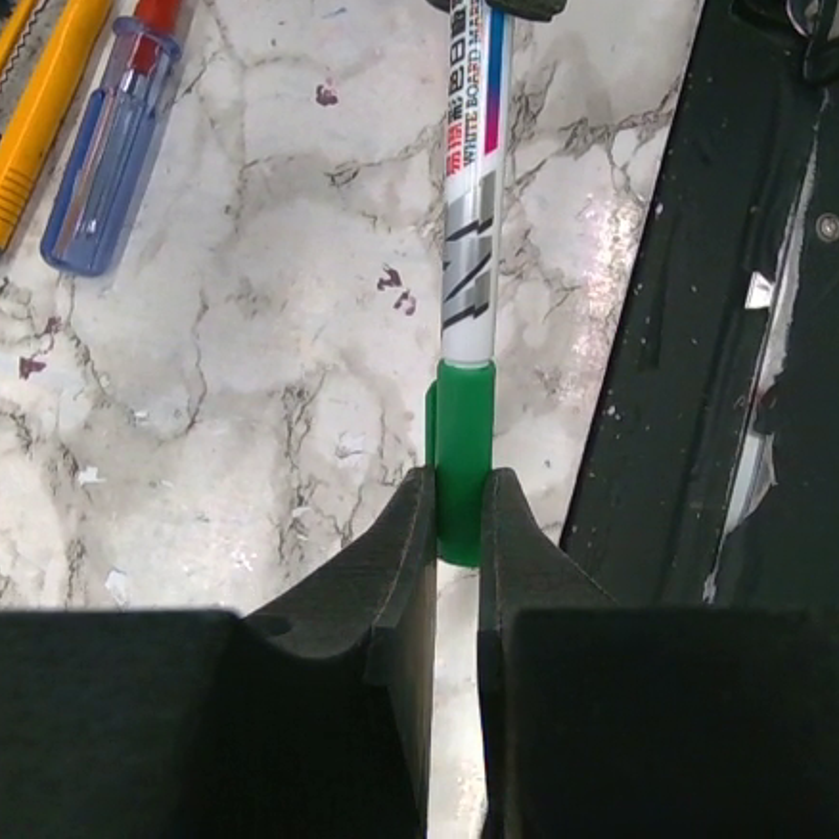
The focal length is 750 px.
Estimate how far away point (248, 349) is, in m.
0.285
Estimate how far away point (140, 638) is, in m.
0.034
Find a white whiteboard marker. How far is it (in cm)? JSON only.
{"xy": [470, 228], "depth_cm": 12.5}
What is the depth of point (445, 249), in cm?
12.9
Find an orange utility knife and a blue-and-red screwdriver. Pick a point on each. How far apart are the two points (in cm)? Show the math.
Orange utility knife: pixel (4, 121), depth ~ 26.9 cm
Blue-and-red screwdriver: pixel (119, 133), depth ~ 27.2 cm
Gap across the image ~ 4.1 cm
Depth gap = 27.2 - 26.9 = 0.3 cm
Distance = sqrt(gap across the image**2 + depth gap**2) = sqrt(4.1**2 + 0.3**2) = 4.1 cm
